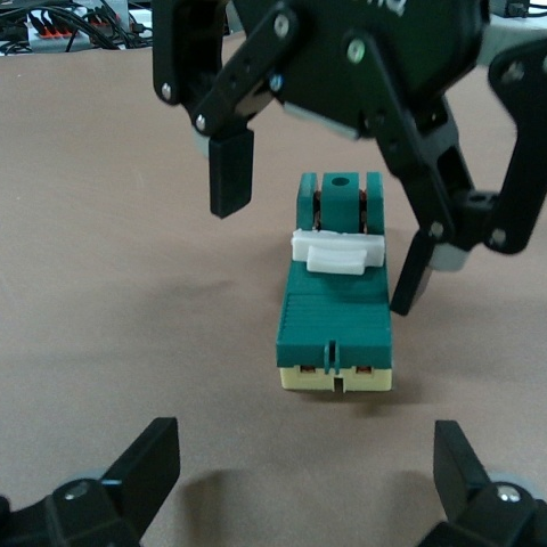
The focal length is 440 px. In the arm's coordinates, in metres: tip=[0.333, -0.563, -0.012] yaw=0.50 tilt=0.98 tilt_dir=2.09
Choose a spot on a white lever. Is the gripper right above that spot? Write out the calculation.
White lever: at (334, 254)
Going straight down, the gripper lands at: (306, 445)
Gap right in the picture: about 0.013 m
Gap up in the picture: about 0.055 m
Picture right, in the arm's axes = (cos(yaw), sin(yaw)) = (cos(0.50), sin(0.50)) = (0.878, 0.479)
Picture up, in the arm's axes = (-sin(yaw), cos(yaw)) = (-0.479, 0.878)
Move = gap right * picture right + gap up * picture up = 0.013 * (0.878, 0.479) + 0.055 * (-0.479, 0.878) = (-0.015, 0.055) m
Goal = tip + move = (0.333, -0.563) + (-0.015, 0.055) = (0.318, -0.508) m
Length of the move = sqrt((-0.015)^2 + 0.055^2) = 0.057 m
Lined up (within 0.02 m)? 0.057 >= 0.02, so no
